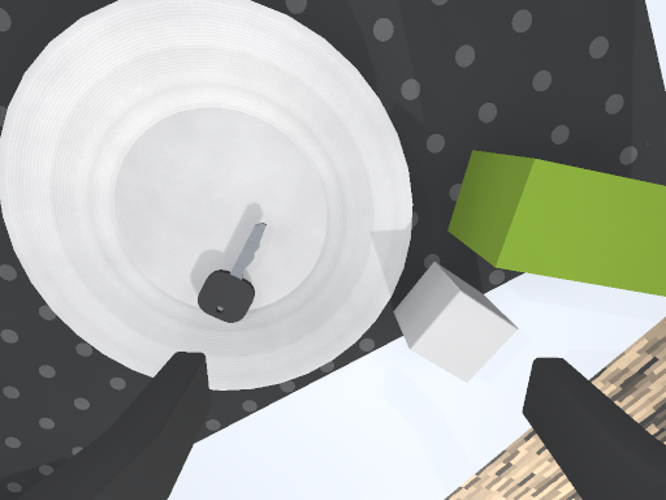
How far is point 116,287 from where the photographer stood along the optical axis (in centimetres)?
17.8

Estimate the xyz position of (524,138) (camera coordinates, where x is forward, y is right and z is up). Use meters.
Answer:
(0.173, 0.095, 0.055)

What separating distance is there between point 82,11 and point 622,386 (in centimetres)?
136.2

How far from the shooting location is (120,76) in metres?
0.145

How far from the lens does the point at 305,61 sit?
0.143m

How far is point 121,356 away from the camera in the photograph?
0.593ft

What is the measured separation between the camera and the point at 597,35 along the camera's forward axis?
0.524 ft

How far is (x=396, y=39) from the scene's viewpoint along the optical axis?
0.156 meters

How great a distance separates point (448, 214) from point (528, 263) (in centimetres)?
5.5

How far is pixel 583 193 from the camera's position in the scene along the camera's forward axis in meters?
0.129

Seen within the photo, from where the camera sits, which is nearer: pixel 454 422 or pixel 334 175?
pixel 334 175

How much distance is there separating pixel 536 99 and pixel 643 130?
59mm

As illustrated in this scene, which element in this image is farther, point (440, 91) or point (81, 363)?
point (81, 363)

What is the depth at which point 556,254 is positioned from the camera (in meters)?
0.137

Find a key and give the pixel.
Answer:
(232,285)

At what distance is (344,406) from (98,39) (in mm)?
224

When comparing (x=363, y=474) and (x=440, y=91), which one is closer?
(x=440, y=91)

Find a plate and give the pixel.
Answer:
(187, 180)

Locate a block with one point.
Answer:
[452, 323]

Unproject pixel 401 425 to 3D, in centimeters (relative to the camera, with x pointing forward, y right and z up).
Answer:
(23.0, 4.5, -11.5)
